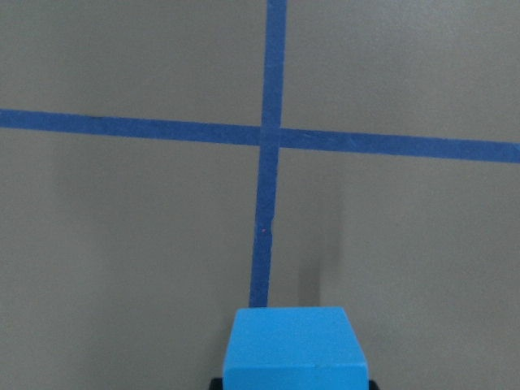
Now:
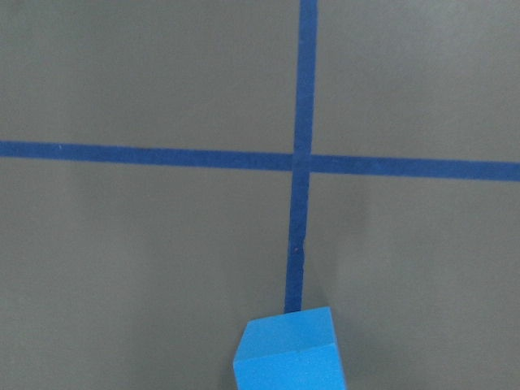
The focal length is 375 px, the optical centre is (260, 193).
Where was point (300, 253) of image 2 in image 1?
[266, 236]
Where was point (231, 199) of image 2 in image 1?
[192, 175]
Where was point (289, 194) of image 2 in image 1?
[256, 171]
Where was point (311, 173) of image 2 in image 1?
[280, 148]
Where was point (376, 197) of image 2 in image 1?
[350, 175]
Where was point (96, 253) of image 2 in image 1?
[37, 234]
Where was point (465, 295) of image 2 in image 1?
[441, 283]
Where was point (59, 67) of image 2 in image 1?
out of view
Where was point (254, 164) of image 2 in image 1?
[218, 137]
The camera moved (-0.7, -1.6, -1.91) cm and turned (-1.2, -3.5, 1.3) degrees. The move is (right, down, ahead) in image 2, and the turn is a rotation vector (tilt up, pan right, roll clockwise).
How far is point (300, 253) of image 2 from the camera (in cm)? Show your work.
Match in image 1: (266, 236)
Lens distortion: small
Without the rotation = (266, 236) rotated by (1.2, 3.5, -1.3) degrees = (290, 228)
Disparity in y = 228 - 253 = -25 px
Pixels from centre = 228 - 193 = 35 px
Depth = (focal length * move down - pixels from centre * move ahead) / disparity = (375 * (-1.6) - 35 * (-1.91)) / (-25) = (-600 - (-66.85)) / (-25) = -533.15 / (-25) = 21.3 cm
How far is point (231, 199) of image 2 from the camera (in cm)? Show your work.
Match in image 1: (192, 175)
Lens distortion: small
Without the rotation = (192, 175) rotated by (1.2, 3.5, -1.3) degrees = (215, 169)
Disparity in y = 169 - 199 = -30 px
Pixels from centre = 169 - 193 = -24 px
Depth = (focal length * move down - pixels from centre * move ahead) / disparity = (375 * (-1.6) - (-24) * (-1.91)) / (-30) = (-600 - 45.84) / (-30) = -645.84 / (-30) = 21.5 cm
